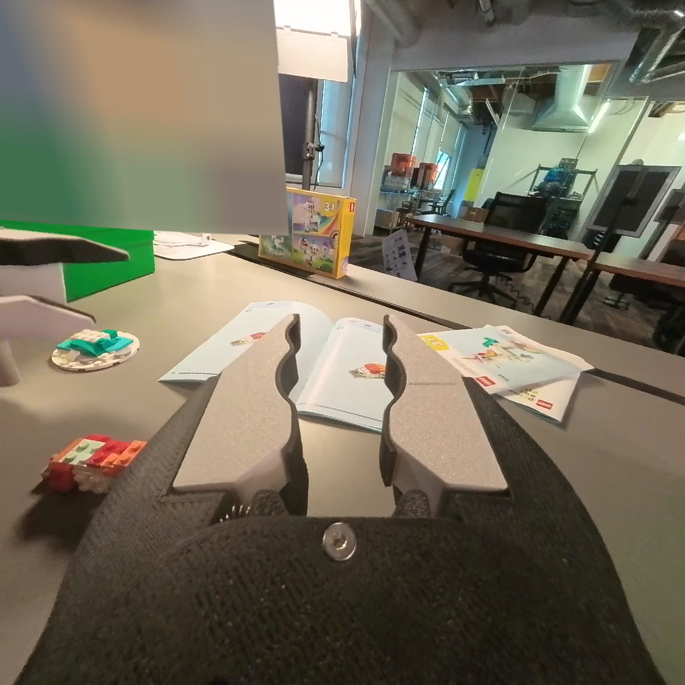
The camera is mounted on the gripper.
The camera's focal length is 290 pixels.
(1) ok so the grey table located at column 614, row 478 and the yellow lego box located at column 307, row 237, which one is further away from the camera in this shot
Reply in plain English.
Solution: the yellow lego box
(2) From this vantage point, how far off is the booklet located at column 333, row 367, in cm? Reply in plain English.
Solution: Maybe 28.8 centimetres.
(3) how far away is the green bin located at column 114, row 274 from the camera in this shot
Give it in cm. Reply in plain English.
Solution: About 39.6 centimetres from the camera.
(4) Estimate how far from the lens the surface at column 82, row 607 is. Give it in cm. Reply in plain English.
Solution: Maybe 4.6 centimetres.
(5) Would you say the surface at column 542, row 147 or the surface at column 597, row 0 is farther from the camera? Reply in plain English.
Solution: It's the surface at column 542, row 147.
